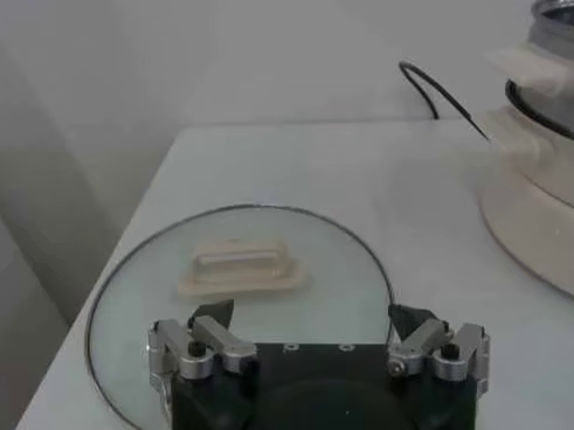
Q1. Please report the distance between the lens and the point at (417,152).
(1) 86.2 inches
(2) 44.8 inches
(3) 23.3 inches
(4) 165.9 inches
A1. 3

Q2. The point at (277,229) and the point at (367,50): which one is nearer to the camera?
(1) the point at (367,50)
(2) the point at (277,229)
A2. 2

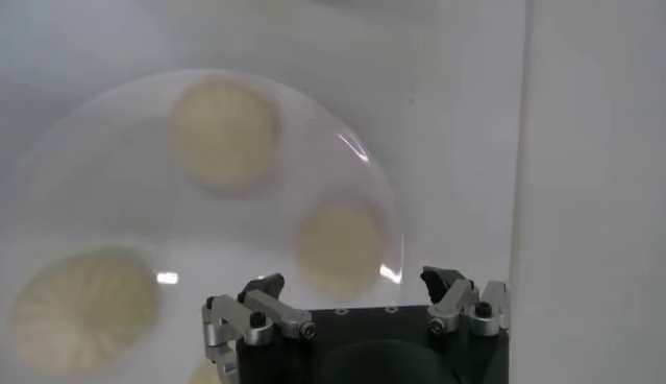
Q3. Please report the distance between the lens and the point at (536,57).
(1) 5.7 inches
(2) 9.9 inches
(3) 17.2 inches
(4) 29.9 inches
A3. 3

Q4. The point at (414,86) and the point at (107,192): which one is nearer to the camera?
(1) the point at (107,192)
(2) the point at (414,86)
A4. 1

